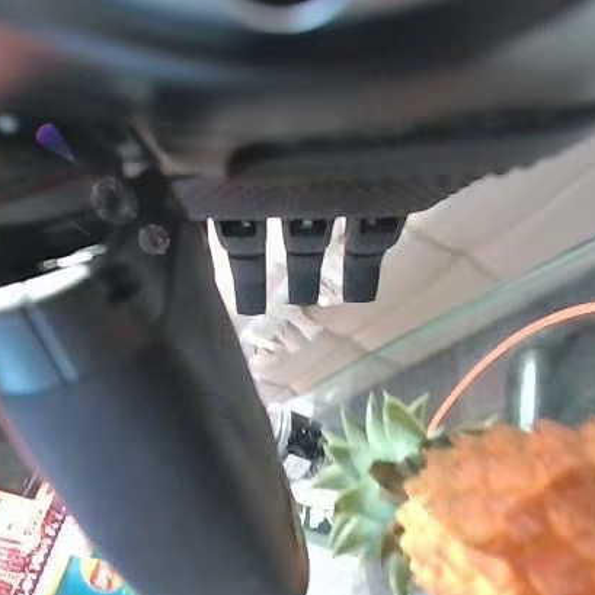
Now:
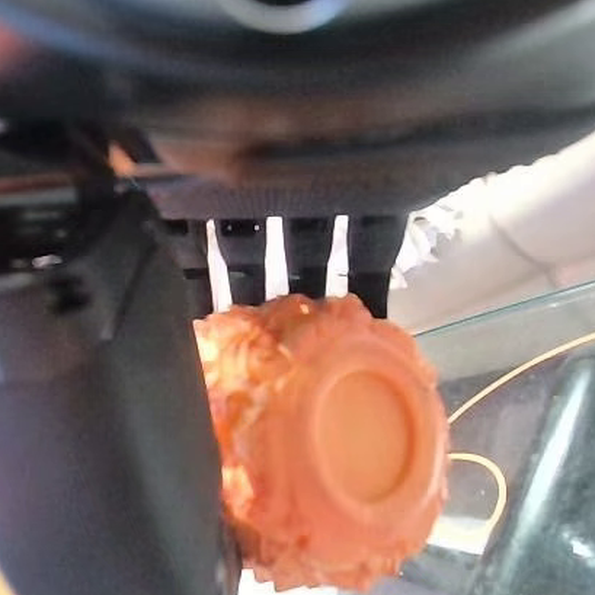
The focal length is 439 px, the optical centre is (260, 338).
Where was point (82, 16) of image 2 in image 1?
on the gripper
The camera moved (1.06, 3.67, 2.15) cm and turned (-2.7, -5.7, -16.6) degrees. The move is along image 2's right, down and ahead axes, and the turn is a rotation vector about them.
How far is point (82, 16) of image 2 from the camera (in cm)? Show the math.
Match in image 1: it moves with the camera, so can't triangulate
Estimated depth ≈ 4.5 cm
